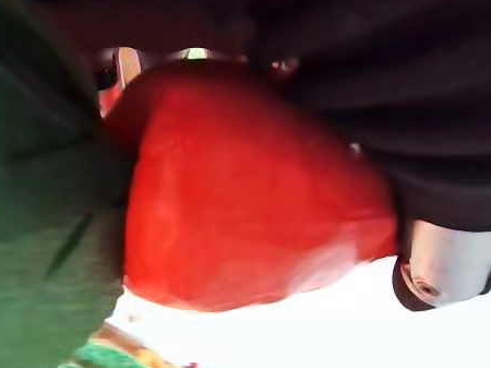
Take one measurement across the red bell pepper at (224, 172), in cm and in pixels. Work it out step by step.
Physical size ≈ 5.5 cm
Edges: (130, 184), (362, 156)
Apparent size = √((362 - 130)² + (184 - 156)²) = 234 px
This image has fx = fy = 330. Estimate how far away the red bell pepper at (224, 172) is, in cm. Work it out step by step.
Distance from the camera = focal length × physical size / apparent size = 330 × 5.5 / 234 = 7.8 cm
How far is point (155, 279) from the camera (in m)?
0.082
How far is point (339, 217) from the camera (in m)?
0.079
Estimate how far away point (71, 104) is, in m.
0.067
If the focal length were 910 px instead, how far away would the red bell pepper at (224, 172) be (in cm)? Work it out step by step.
Distance from the camera = focal length × physical size / apparent size = 910 × 5.5 / 234 = 21.4 cm
